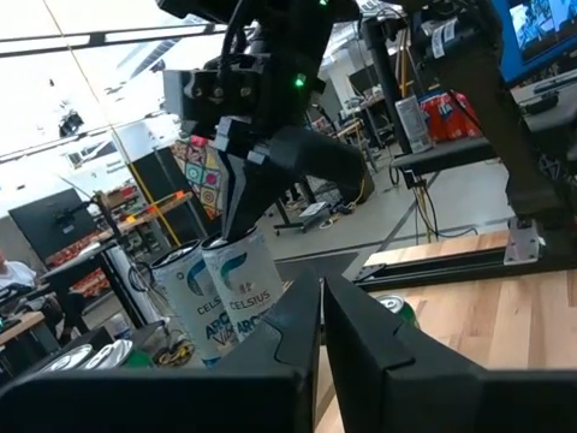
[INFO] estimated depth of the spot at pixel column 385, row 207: 4087 millimetres
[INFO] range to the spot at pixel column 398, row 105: 1061 millimetres
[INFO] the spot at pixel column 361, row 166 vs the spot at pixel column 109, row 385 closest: The spot at pixel column 109, row 385
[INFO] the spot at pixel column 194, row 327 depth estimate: 358 millimetres
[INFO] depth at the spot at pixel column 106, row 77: 4671 millimetres
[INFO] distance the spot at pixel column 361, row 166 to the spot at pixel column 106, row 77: 5211 millimetres
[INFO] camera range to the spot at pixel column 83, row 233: 3133 millimetres
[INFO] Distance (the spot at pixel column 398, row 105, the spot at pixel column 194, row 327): 899 millimetres
